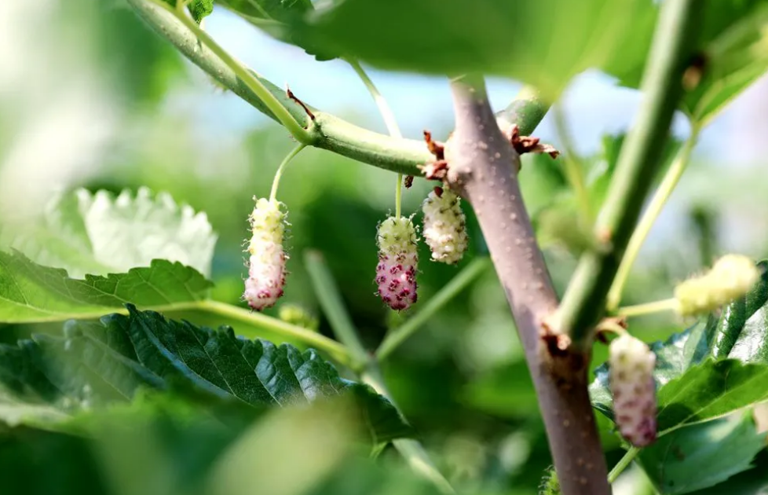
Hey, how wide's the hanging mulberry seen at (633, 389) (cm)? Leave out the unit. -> 0.9
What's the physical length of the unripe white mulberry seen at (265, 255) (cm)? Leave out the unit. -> 2.7
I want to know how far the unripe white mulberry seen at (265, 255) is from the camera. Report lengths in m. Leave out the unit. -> 0.325
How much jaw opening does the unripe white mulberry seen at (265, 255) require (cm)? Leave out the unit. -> 0.9
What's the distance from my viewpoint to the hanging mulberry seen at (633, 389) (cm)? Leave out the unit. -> 26.8
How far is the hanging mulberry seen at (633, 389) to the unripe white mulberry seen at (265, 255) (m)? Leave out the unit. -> 0.102
